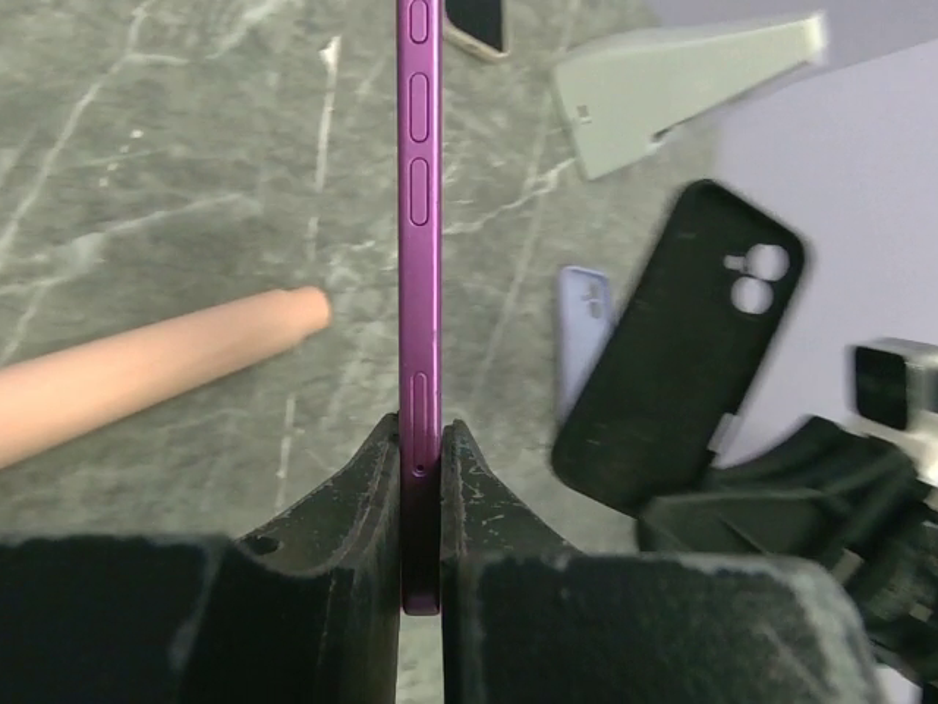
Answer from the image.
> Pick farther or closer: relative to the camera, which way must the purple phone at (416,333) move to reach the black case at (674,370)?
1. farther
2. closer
1
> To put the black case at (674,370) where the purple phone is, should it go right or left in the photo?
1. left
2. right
1
